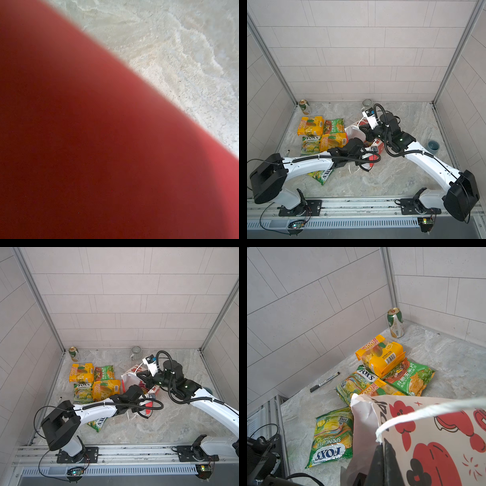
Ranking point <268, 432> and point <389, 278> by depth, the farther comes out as point <389, 278>.
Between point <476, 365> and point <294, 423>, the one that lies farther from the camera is point <294, 423>.
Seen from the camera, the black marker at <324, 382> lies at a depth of 0.615 meters.
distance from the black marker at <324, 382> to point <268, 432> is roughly 0.257 meters
